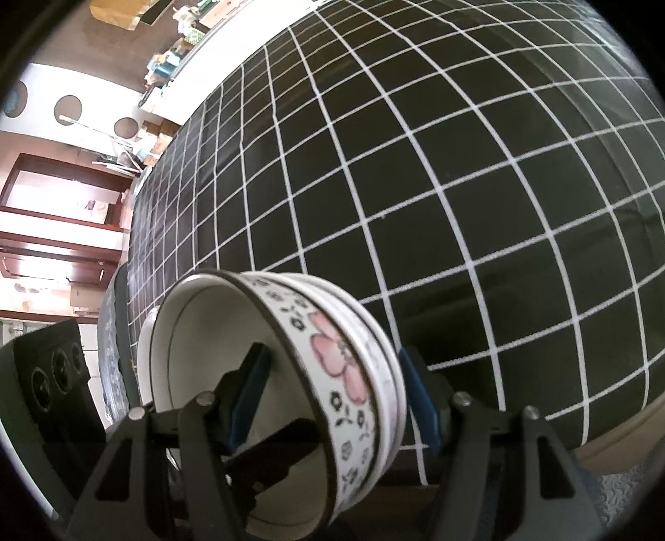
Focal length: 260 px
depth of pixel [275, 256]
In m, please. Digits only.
0.198
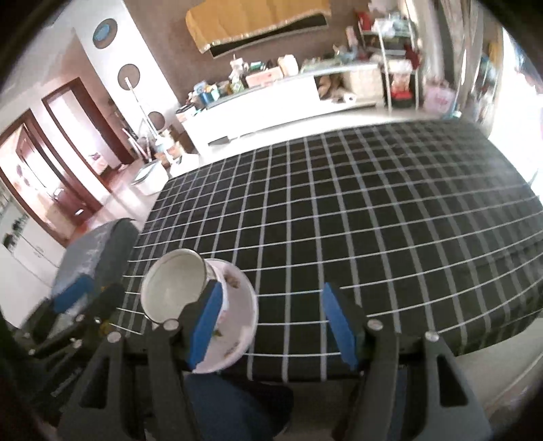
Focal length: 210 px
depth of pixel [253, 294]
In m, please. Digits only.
0.277
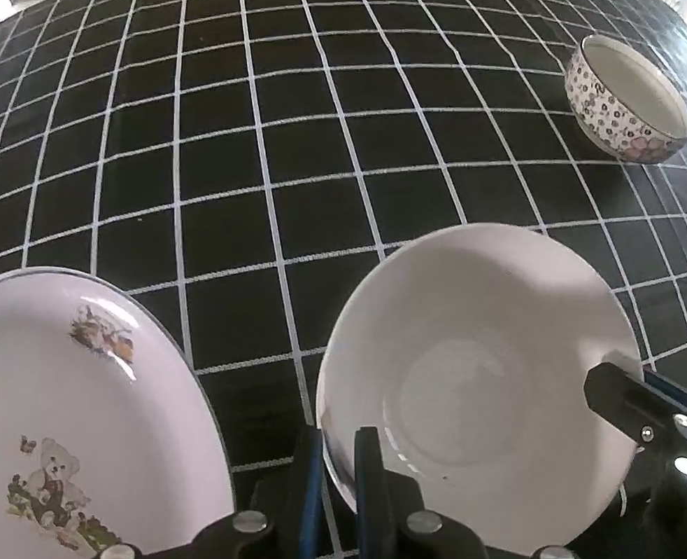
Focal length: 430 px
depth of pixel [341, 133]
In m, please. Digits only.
0.237
